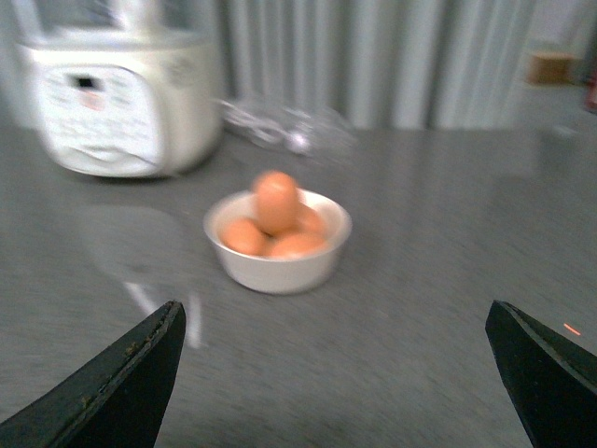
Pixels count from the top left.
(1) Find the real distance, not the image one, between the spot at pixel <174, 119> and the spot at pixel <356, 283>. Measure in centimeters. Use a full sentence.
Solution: The spot at pixel <174, 119> and the spot at pixel <356, 283> sit about 31 cm from each other.
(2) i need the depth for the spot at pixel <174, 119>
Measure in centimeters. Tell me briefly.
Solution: The depth of the spot at pixel <174, 119> is 46 cm.
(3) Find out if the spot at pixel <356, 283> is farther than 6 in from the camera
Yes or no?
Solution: yes
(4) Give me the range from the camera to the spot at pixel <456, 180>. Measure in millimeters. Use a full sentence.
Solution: The range from the camera to the spot at pixel <456, 180> is 509 mm.
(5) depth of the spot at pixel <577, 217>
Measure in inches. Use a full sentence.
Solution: The distance from the camera to the spot at pixel <577, 217> is 17 in.
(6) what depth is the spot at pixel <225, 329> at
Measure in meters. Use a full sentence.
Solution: The range from the camera to the spot at pixel <225, 329> is 0.28 m.
